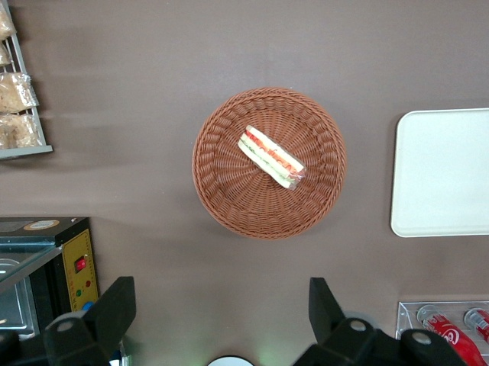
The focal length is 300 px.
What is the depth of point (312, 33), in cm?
56.2
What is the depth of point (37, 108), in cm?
60.5
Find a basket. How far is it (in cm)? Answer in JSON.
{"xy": [221, 191], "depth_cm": 61.5}
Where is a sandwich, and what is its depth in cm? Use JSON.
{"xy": [272, 157], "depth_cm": 51.9}
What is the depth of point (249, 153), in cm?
55.3
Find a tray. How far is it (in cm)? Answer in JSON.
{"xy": [443, 171], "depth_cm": 61.0}
